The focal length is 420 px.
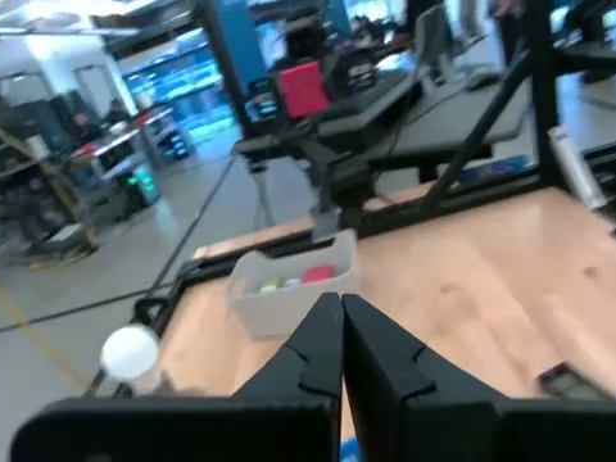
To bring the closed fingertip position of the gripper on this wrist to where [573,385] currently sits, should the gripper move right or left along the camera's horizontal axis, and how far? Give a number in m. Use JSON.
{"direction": "right", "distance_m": 0.239}

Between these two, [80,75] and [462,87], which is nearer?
[462,87]

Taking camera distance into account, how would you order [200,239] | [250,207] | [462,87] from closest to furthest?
[462,87] → [200,239] → [250,207]

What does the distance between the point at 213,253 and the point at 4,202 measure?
3.913 m

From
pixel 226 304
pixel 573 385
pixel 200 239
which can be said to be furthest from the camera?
pixel 200 239

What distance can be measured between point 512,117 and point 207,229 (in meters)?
3.051

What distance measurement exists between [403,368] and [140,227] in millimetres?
4533

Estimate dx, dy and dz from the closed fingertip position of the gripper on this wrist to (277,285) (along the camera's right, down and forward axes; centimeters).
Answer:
(-5.7, 6.8, 56.3)

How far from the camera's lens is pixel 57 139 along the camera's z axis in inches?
173.16

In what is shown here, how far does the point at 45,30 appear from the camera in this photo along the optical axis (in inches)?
195.80

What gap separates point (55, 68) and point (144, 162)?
1.523 metres

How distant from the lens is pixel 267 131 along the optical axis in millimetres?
1234

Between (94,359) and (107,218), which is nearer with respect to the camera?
(94,359)

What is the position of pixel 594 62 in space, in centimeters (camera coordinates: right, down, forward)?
(47.6, -28.0, 69.5)

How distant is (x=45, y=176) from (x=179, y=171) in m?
2.060

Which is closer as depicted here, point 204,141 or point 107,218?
point 107,218

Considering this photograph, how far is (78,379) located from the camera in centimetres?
213.5

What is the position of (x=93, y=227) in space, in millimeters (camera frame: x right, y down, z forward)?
(-2392, -35, 4556)

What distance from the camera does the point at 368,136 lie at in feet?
3.544

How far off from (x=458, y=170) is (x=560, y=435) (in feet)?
2.576

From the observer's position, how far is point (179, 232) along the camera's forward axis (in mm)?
3756

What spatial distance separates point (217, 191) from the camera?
462.2 centimetres

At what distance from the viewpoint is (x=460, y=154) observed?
0.759 metres

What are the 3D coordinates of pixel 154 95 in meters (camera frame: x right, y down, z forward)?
(-2.025, -1.786, 5.439)

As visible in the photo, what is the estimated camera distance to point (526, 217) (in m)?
0.690

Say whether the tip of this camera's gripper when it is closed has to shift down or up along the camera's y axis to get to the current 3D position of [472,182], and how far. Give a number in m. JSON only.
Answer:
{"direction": "up", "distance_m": 0.117}

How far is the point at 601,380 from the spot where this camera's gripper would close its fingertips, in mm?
415
